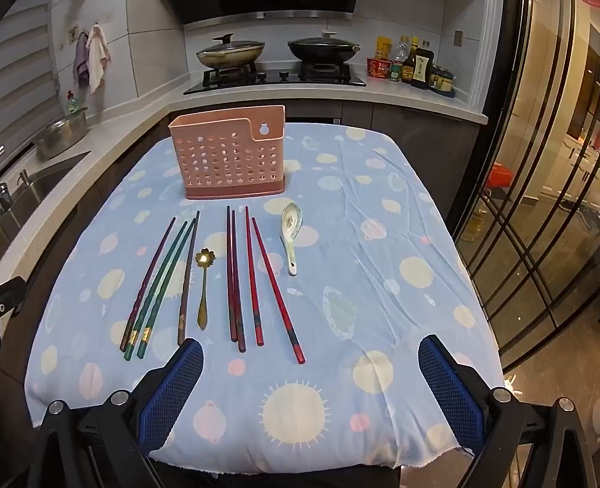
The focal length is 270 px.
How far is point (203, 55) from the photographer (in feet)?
2.967

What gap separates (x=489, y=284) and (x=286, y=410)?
1375 millimetres

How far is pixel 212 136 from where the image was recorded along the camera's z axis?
1.233ft

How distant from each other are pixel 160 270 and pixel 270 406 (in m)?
0.240

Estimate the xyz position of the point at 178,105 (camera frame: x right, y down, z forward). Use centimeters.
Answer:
(-47.7, -54.8, 86.5)

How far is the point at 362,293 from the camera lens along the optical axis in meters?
0.317

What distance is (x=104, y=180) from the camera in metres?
0.566

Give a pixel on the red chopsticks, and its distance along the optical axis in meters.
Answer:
(253,286), 0.322 meters

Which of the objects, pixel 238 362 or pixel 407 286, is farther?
pixel 407 286

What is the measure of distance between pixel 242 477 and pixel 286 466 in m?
0.062

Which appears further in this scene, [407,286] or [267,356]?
[407,286]

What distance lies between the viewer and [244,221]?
412 millimetres

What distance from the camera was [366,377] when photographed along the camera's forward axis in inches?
9.52

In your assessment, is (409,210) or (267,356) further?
(409,210)

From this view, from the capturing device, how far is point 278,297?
31.1 centimetres

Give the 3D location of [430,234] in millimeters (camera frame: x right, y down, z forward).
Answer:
(211, -19, 398)

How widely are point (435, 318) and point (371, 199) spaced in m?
0.241

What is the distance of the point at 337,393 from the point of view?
0.231m
